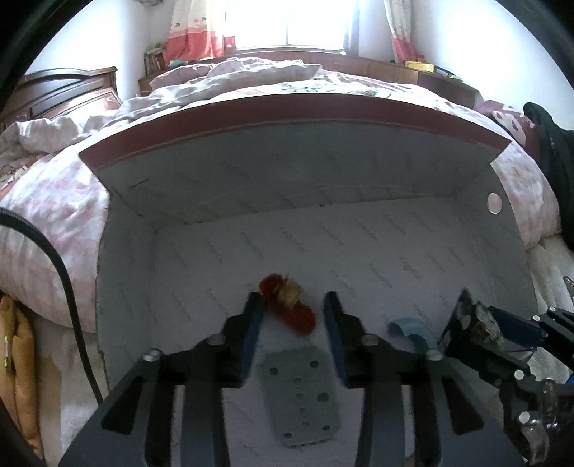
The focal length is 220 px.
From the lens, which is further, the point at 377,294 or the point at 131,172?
the point at 377,294

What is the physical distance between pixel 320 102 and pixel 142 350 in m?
0.162

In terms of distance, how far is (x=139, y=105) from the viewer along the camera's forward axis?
0.300 meters

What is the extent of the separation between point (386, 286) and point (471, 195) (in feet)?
0.418

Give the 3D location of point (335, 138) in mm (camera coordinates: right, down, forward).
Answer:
(22, -51, 99)

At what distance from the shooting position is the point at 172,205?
123mm

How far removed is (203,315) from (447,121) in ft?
0.608

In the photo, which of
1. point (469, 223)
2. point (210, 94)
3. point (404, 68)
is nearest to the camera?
point (469, 223)

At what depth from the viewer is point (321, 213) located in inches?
6.15

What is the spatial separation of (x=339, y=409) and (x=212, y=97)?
0.437m

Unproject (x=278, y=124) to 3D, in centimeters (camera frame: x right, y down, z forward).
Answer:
(-0.6, -5.0, 8.6)

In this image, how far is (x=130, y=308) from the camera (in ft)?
0.328

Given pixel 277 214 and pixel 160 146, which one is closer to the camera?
pixel 160 146

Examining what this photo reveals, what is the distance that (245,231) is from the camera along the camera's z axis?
0.148 m

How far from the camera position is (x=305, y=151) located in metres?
0.105

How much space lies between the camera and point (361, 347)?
75 millimetres

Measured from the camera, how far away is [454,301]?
13.4 centimetres
